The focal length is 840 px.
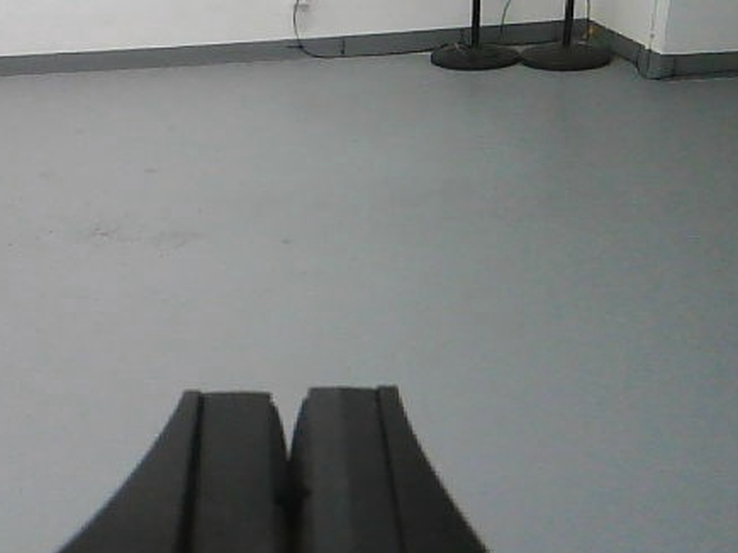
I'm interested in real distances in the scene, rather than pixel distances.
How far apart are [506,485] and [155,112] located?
7.820ft

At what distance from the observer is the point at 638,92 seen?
3.342 metres

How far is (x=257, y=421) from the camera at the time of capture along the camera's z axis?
0.435 feet

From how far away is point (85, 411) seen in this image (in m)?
1.578

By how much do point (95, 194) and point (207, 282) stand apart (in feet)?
2.437

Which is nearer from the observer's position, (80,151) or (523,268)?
(523,268)

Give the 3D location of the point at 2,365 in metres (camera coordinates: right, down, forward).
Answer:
(-0.767, 0.188, 1.711)

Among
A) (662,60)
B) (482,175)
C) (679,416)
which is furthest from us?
(662,60)

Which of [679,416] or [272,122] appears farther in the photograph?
[272,122]

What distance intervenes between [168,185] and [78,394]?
110.3 centimetres

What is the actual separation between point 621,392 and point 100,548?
5.362ft

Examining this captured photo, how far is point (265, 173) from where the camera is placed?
267.2cm

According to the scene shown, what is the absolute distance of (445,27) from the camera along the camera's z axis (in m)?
4.107

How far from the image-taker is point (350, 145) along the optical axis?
2.894 metres

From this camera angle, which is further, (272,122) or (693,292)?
(272,122)

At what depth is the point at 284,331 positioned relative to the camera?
5.987ft

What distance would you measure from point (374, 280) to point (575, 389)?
569mm

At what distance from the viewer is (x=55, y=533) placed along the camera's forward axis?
4.290 feet

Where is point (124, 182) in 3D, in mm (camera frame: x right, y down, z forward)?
(-785, -303, 2628)

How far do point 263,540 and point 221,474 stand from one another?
15mm

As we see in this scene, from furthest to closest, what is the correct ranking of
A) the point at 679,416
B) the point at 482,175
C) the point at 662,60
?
the point at 662,60 > the point at 482,175 > the point at 679,416

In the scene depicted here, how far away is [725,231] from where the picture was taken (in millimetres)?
2248

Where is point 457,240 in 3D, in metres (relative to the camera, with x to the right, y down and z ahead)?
(0.230, -0.097, 2.229)
